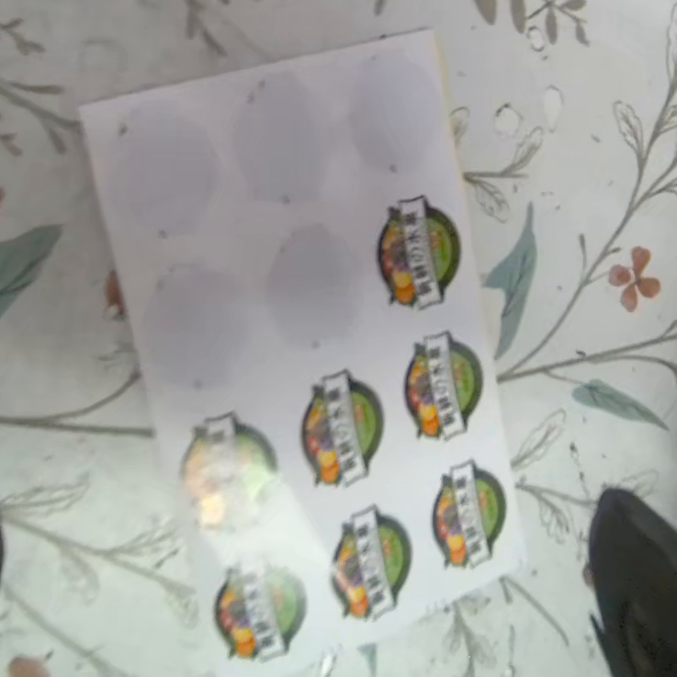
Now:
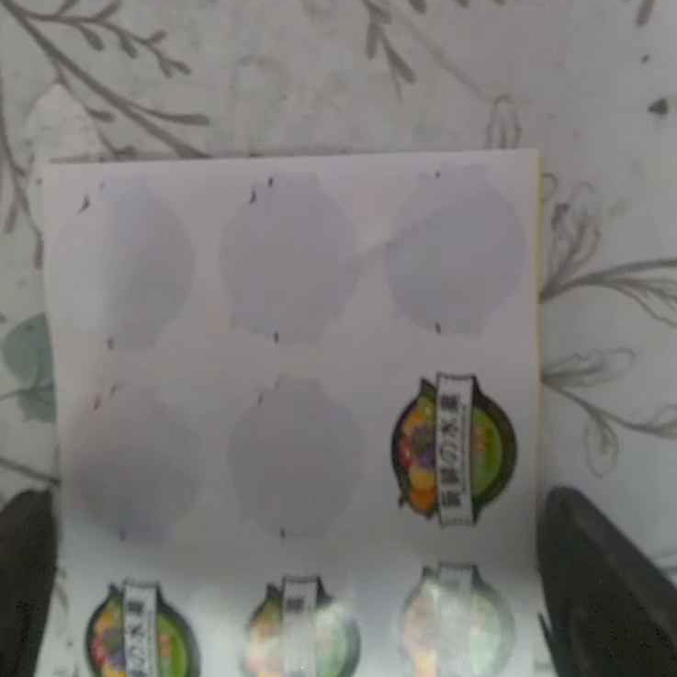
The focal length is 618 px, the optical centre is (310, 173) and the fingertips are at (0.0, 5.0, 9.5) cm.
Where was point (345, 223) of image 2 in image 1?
[201, 132]
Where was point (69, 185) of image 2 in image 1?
out of view
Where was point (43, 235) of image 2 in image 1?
out of view
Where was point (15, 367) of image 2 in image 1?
out of view
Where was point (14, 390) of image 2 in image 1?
out of view
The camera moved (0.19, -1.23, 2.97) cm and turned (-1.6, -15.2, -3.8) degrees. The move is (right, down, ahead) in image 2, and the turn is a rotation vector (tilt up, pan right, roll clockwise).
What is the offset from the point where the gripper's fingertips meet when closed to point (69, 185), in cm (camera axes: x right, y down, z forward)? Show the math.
Same point in image 1: out of view, so can't triangulate
Depth ≈ 9.2 cm
Right of the camera = (x - centre x) · depth / focal length = (69 - 310) · 9.2 / 618 = -3.6 cm
Down from the camera = (y - centre y) · depth / focal length = (185 - 173) · 9.2 / 618 = 0.2 cm
Offset = (right, down, depth) - fingertips = (-3.6, 0.2, 9.2) - (0.0, 5.0, 9.5) = (-3.6, -4.8, -0.3) cm
If I closed now, would that point be between the fingertips? no
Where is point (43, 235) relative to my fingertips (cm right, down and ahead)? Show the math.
Same point in image 1: out of view, so can't triangulate
Depth ≈ 9.3 cm
Right of the camera = (x - centre x) · depth / focal length = (43 - 310) · 9.3 / 618 = -4.0 cm
Down from the camera = (y - centre y) · depth / focal length = (235 - 173) · 9.3 / 618 = 0.9 cm
Offset = (right, down, depth) - fingertips = (-4.0, 0.9, 9.3) - (0.0, 5.0, 9.5) = (-4.0, -4.1, -0.2) cm
If I closed now, would that point be between the fingertips? no
